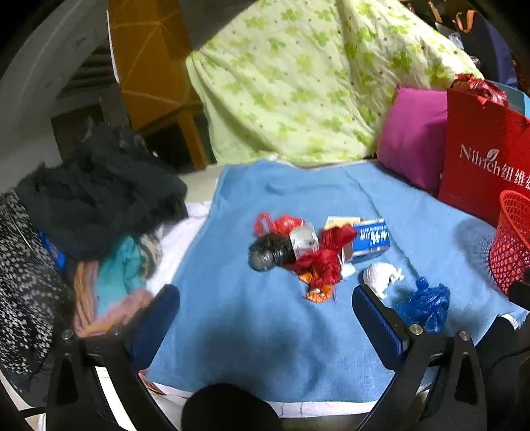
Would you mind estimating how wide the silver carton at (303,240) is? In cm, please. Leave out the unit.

4.4

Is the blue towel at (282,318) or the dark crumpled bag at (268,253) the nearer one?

blue towel

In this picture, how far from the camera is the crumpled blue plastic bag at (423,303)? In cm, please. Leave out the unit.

19.7

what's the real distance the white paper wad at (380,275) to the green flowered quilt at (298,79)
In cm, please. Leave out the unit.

102.3

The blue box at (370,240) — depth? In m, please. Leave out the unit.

0.315

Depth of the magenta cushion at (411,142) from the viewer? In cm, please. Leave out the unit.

47.1

